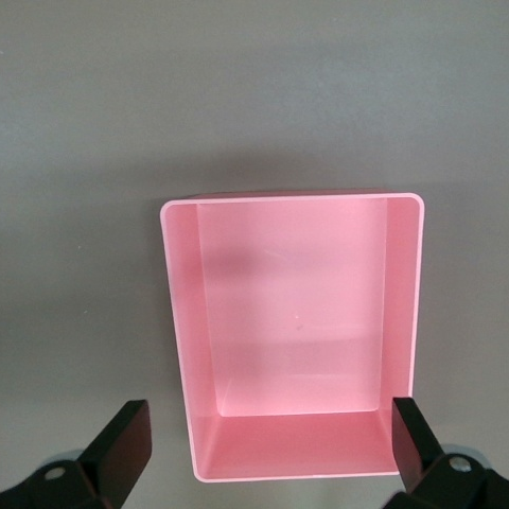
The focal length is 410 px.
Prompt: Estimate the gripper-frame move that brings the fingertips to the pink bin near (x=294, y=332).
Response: Right 0.9 centimeters / down 7.7 centimeters / forward 34.7 centimeters

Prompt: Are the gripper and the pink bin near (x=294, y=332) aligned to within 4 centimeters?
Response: No

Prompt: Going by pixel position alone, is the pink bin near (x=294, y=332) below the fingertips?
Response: No

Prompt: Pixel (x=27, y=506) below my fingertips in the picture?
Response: Yes

